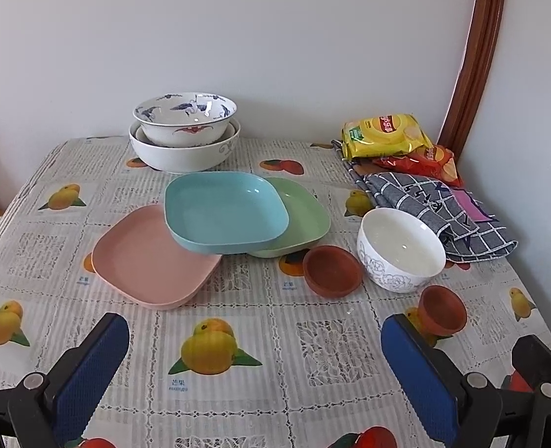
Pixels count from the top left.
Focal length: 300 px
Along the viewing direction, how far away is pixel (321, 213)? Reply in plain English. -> Approximately 0.424 m.
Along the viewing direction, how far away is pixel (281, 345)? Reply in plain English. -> Approximately 0.291 m.
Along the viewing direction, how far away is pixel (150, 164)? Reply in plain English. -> Approximately 0.451 m.
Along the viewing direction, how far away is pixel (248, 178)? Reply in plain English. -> Approximately 0.411 m.
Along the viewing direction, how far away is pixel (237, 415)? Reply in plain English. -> Approximately 0.226 m.
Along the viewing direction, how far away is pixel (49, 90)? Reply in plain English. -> Approximately 0.472 m.
